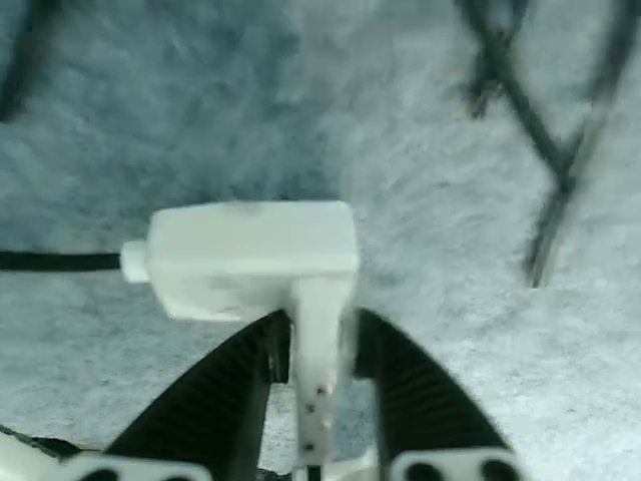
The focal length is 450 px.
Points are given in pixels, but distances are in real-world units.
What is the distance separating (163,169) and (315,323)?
50mm

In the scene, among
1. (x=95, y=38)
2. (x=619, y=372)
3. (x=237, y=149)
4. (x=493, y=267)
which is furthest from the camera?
(x=619, y=372)

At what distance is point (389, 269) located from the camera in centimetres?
13.5

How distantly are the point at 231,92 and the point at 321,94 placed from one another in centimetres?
1.8

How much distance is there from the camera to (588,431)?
0.27 meters

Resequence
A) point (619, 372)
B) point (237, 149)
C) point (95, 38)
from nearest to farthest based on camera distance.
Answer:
point (95, 38)
point (237, 149)
point (619, 372)

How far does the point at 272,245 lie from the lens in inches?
4.22

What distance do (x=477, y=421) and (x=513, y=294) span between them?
0.244 feet

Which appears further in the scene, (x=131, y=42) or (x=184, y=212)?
(x=184, y=212)

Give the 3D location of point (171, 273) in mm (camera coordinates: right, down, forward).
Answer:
(-38, 7, 107)

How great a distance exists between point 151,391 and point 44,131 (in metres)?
0.12

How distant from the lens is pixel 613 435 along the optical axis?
27.9cm

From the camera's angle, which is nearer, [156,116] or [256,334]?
[156,116]

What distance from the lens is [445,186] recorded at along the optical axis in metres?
0.11

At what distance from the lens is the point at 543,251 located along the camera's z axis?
13.6cm

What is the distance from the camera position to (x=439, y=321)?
16.0 cm

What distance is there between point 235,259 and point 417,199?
0.05 meters

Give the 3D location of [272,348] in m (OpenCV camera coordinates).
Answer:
(-0.015, 0.027, 0.112)

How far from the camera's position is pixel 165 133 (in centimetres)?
9.4

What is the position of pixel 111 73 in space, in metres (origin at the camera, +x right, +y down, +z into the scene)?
(-0.041, -0.031, 0.083)

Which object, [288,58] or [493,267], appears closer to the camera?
[288,58]

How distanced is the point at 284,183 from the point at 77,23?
0.05 m

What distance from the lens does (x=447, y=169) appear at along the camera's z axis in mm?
109
